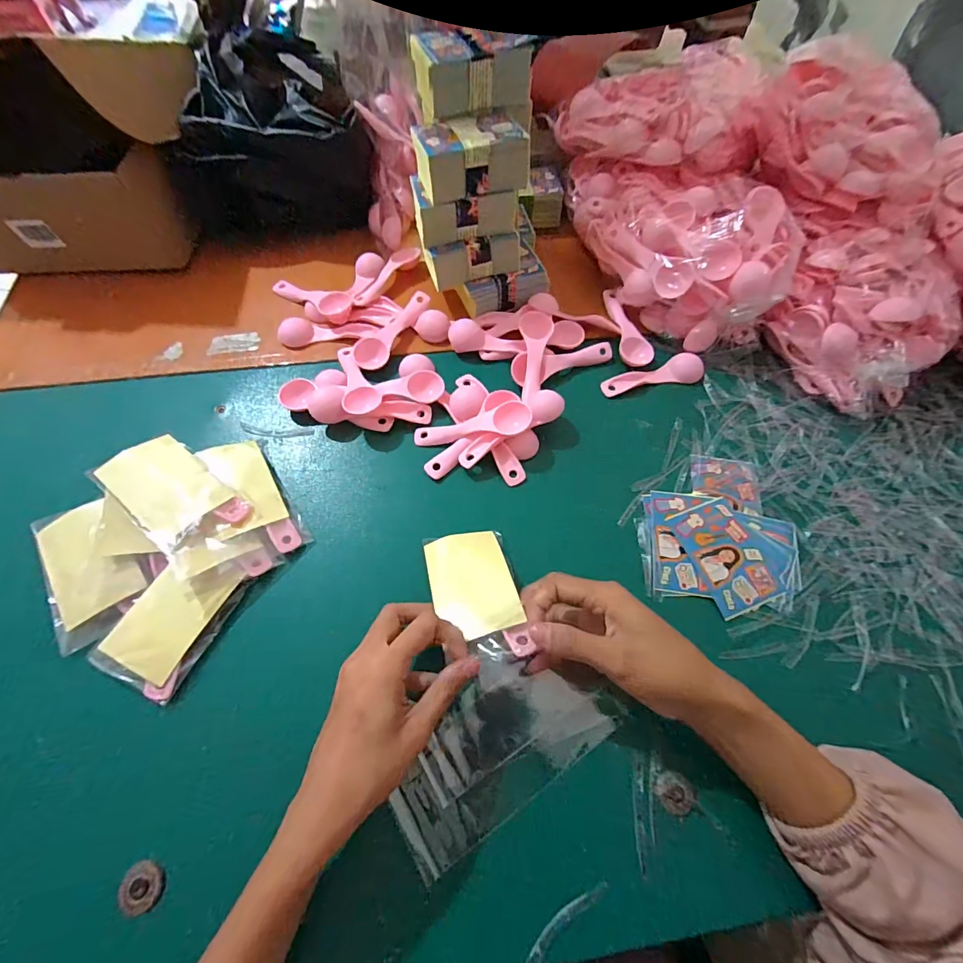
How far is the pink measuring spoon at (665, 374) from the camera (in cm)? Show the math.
Opposite edges: (600, 385), (704, 367)
Real size across the view ~ 11.2 cm
Size in the image = sqrt((704 - 600)**2 + (385 - 367)**2) = 106 px
Focal length ~ 420 px
Distance = focal length * real size / size in the image = 420 * 11.2 / 106 = 44.4 cm
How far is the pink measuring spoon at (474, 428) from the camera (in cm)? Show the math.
Opposite edges: (415, 445), (528, 407)
Real size across the view ~ 11.3 cm
Size in the image = sqrt((528 - 415)**2 + (445 - 407)**2) = 119 px
Distance = focal length * real size / size in the image = 420 * 11.3 / 119 = 39.9 cm
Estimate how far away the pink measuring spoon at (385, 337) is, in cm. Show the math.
Opposite edges: (357, 366), (428, 295)
Real size across the view ~ 10.8 cm
Size in the image = sqrt((428 - 357)**2 + (366 - 295)**2) = 100 px
Distance = focal length * real size / size in the image = 420 * 10.8 / 100 = 45.4 cm
